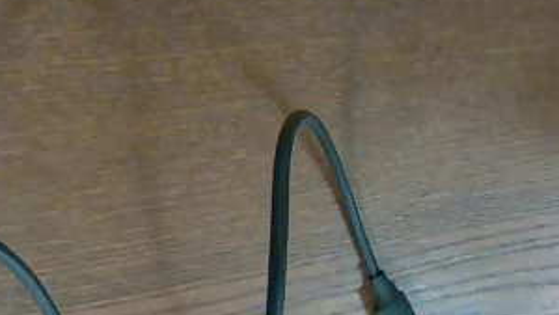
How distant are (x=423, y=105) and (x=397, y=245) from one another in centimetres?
5.4

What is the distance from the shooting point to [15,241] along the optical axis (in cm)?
20.2

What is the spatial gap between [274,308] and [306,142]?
64 mm

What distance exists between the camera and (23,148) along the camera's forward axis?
7.81 inches

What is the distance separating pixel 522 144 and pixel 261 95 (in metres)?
0.10

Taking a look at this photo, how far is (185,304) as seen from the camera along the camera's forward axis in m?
0.22

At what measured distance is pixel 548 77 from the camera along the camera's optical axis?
239mm

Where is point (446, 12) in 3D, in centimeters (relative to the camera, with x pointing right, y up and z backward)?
(5.9, 5.1, -22.6)

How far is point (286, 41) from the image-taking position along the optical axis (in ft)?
0.70

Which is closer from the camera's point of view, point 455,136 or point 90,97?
point 90,97

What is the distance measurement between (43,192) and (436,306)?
0.16m

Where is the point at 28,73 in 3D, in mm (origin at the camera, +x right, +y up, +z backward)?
(-82, 27, -196)

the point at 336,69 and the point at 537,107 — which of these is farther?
the point at 537,107

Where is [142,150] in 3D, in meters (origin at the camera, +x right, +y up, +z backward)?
(-0.047, 0.002, -0.208)

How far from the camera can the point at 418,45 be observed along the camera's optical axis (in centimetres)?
22.5

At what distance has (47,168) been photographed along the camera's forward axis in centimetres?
20.1

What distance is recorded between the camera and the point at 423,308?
242 millimetres

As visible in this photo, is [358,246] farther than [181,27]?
Yes

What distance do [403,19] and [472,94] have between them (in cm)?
3.9

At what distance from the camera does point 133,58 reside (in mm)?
203
